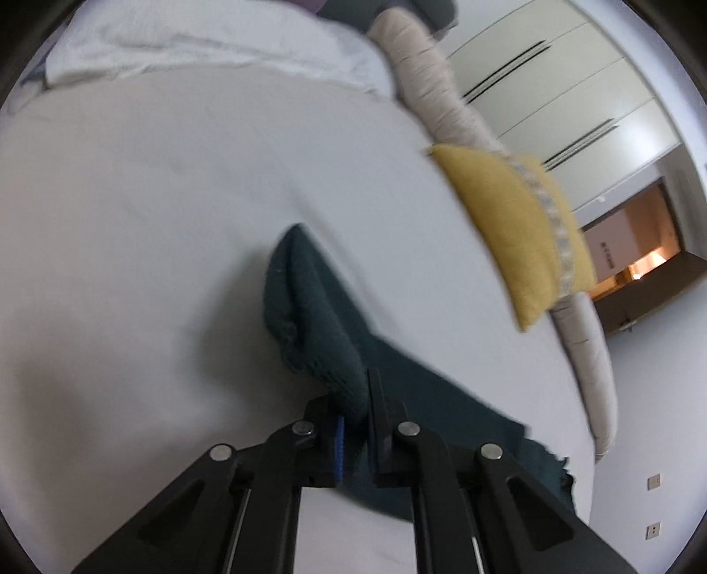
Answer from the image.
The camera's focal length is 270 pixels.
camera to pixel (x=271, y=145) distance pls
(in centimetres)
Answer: Roughly 23 centimetres.
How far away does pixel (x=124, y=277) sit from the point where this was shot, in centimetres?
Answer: Estimated at 11 centimetres.
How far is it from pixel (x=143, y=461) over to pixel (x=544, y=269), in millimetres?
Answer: Straight line: 579 millimetres.
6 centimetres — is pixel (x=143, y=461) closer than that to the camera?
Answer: Nope.
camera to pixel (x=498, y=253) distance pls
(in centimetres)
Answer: Maybe 43 centimetres.
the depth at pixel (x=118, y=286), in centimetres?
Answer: That's 11 centimetres.
